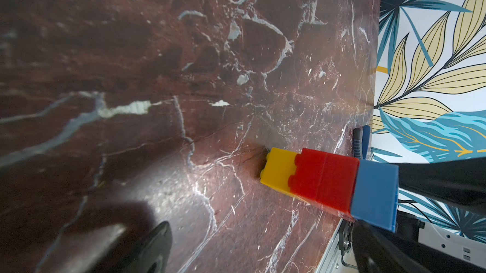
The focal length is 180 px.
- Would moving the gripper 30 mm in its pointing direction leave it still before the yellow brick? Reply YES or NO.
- YES
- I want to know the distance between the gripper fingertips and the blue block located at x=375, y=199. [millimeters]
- I'd put it at 63 mm.
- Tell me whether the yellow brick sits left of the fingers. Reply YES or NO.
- NO
